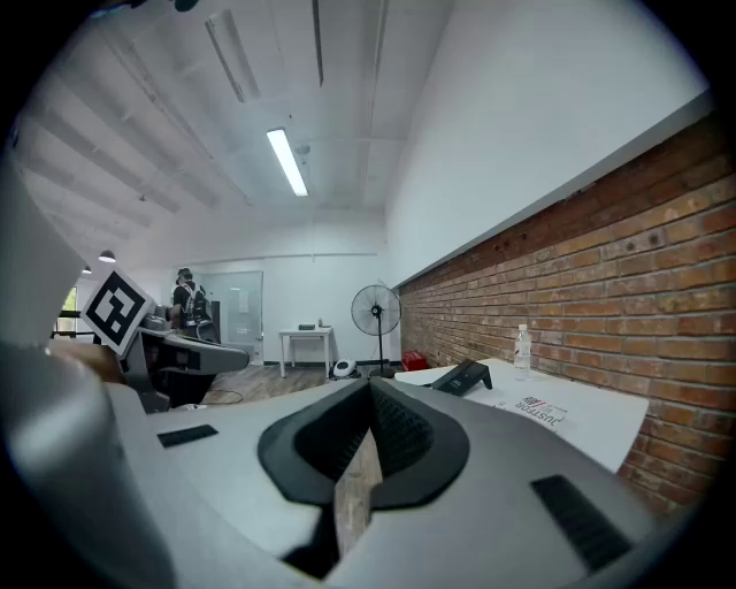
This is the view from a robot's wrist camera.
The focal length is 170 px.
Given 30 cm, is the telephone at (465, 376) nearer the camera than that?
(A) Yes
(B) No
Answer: B
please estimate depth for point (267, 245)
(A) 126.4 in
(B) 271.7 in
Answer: A
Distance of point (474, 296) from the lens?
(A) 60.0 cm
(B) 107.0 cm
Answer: B
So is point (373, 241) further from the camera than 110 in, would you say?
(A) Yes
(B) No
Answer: A
